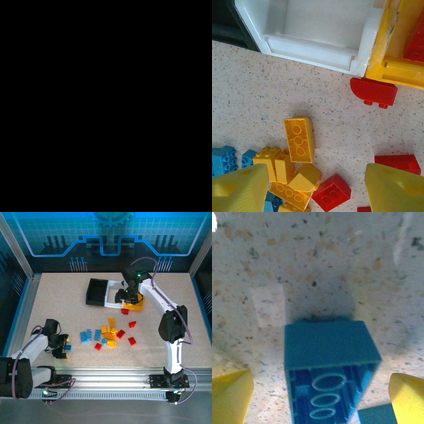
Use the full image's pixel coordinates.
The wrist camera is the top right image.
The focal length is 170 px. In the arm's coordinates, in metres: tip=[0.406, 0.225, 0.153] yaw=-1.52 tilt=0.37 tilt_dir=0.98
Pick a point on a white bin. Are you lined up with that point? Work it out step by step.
White bin: at (308, 46)
Where the gripper would land: (347, 109)
Gap right in the image: about -0.035 m
Gap up in the image: about 0.074 m
Image right, in the arm's axes = (cos(yaw), sin(yaw)) = (cos(-1.52), sin(-1.52)) = (0.051, -0.999)
Image up, in the arm's axes = (-sin(yaw), cos(yaw)) = (0.999, 0.051)
Move = gap right * image right + gap up * image up = -0.035 * (0.051, -0.999) + 0.074 * (0.999, 0.051) = (0.072, 0.039) m
Goal = tip + move = (0.406, 0.225) + (0.072, 0.039) = (0.478, 0.264) m
Length of the move = sqrt(0.072^2 + 0.039^2) = 0.082 m
Lined up (within 0.02 m)? 0.082 >= 0.02, so no
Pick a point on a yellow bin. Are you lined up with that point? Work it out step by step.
Yellow bin: at (419, 73)
Where the gripper would land: (347, 109)
Gap right in the image: about 0.066 m
Gap up in the image: about 0.049 m
Image right, in the arm's axes = (cos(yaw), sin(yaw)) = (cos(-1.52), sin(-1.52)) = (0.051, -0.999)
Image up, in the arm's axes = (-sin(yaw), cos(yaw)) = (0.999, 0.051)
Move = gap right * image right + gap up * image up = 0.066 * (0.051, -0.999) + 0.049 * (0.999, 0.051) = (0.052, -0.063) m
Goal = tip + move = (0.406, 0.225) + (0.052, -0.063) = (0.458, 0.162) m
Length of the move = sqrt(0.052^2 + (-0.063)^2) = 0.082 m
Lined up (within 0.02 m)? 0.082 >= 0.02, so no
